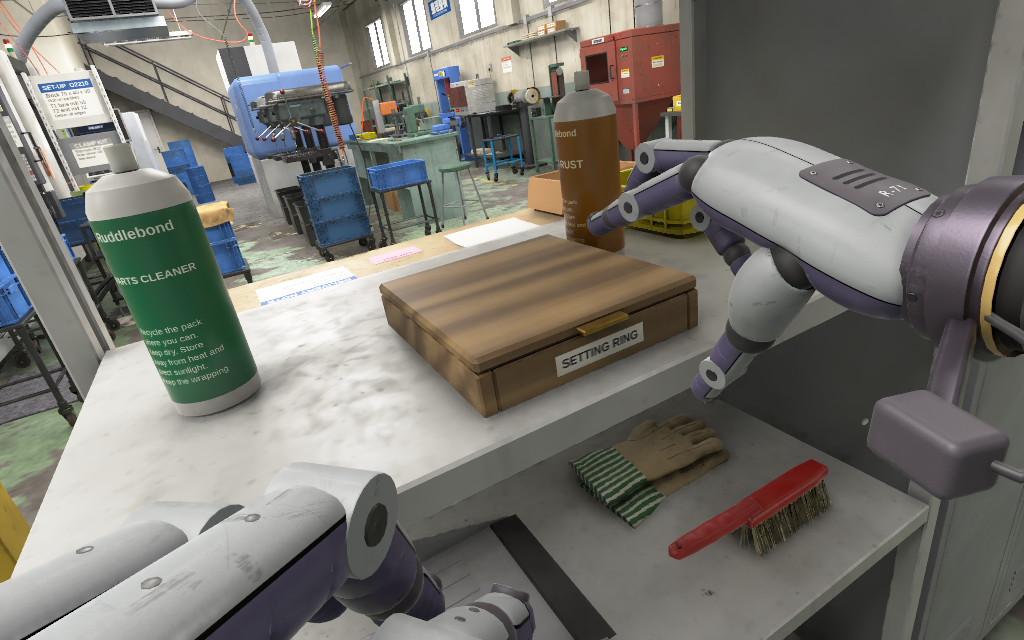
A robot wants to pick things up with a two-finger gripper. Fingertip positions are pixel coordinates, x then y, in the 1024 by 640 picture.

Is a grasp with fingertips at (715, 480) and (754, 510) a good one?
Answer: No

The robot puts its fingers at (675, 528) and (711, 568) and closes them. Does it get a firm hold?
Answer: No

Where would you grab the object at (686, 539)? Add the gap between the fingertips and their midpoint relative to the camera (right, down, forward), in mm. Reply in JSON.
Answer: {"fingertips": [[734, 501], [776, 536]], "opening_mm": 72, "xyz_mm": [319, 260, 710]}

